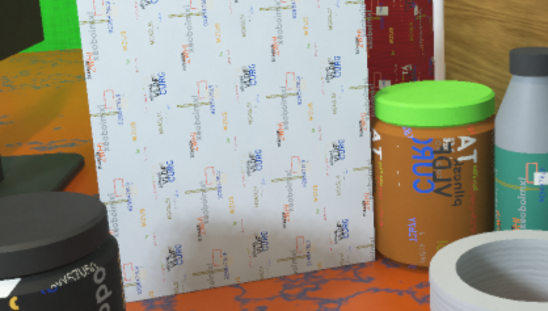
- What's the spatial distance between the jar near (x=30, y=310) and the box near (x=230, y=114)? Answer in a sentence.
- The vector from the jar near (x=30, y=310) to the box near (x=230, y=114) has a length of 7.2 inches.
- need distance the surface at (x=273, y=303) to the surface at (x=194, y=257)
Answer in a sentence.
- Measured in 3D, the distance from the surface at (x=273, y=303) to the surface at (x=194, y=257) is 2.3 inches.
- How far into the scene is the jar near (x=30, y=310), counting from the camera? Tell me briefly.
- The jar near (x=30, y=310) is at a depth of 14.2 inches.
- Check whether the distance from the camera to the surface at (x=273, y=303) is below 40 inches.
- Yes.
- Tell me how far into the scene the box near (x=230, y=114) sits, measured from the camera. Tell me briefly.
- The box near (x=230, y=114) is at a depth of 19.8 inches.
